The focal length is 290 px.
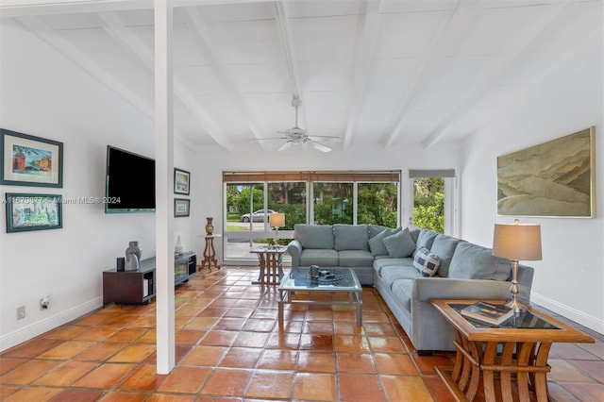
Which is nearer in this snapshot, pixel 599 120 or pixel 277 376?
pixel 277 376

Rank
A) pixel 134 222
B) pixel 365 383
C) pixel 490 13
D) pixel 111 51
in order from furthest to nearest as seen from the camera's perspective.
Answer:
pixel 134 222 → pixel 111 51 → pixel 490 13 → pixel 365 383

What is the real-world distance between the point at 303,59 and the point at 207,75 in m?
1.21

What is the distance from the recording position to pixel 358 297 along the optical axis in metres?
3.02

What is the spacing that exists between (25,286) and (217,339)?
1849 mm

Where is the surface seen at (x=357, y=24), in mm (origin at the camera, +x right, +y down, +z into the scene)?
(505, -1618, 2646)

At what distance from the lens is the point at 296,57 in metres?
3.09

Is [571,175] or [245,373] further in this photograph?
[571,175]

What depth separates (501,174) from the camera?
4.36 meters

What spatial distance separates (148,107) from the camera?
4.29 meters

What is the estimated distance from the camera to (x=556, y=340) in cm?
164

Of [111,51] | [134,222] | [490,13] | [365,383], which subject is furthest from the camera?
[134,222]

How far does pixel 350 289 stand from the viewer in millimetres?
3016

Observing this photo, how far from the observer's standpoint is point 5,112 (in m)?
2.51

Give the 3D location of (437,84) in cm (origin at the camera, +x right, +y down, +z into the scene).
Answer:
(169, -146, 362)

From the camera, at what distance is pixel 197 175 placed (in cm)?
620

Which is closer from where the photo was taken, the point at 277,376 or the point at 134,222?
the point at 277,376

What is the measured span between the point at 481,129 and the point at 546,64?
1714 millimetres

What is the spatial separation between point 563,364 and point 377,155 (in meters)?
4.32

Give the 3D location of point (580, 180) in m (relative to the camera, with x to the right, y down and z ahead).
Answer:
(2.94, -0.21, 3.06)

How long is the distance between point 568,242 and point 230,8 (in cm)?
424

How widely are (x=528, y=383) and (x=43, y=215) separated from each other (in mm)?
4391

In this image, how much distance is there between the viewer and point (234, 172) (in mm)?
6176
